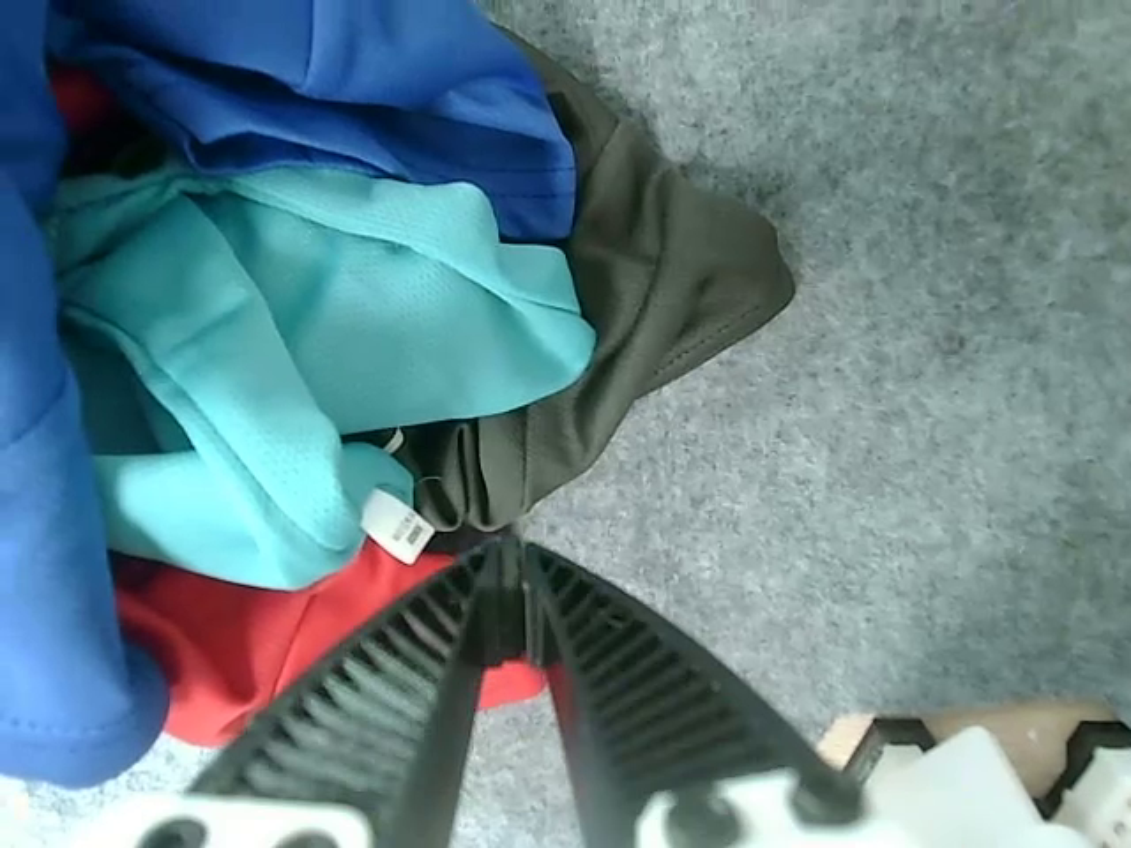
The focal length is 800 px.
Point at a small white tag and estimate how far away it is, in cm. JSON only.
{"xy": [403, 525], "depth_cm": 16.4}
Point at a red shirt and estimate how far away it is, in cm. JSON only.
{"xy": [230, 645], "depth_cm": 17.2}
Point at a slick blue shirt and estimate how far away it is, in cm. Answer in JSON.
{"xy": [356, 89], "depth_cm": 16.1}
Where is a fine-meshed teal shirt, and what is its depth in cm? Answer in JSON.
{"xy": [318, 336], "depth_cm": 15.6}
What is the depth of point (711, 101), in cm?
21.9
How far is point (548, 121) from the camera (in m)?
0.19
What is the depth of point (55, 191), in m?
0.14
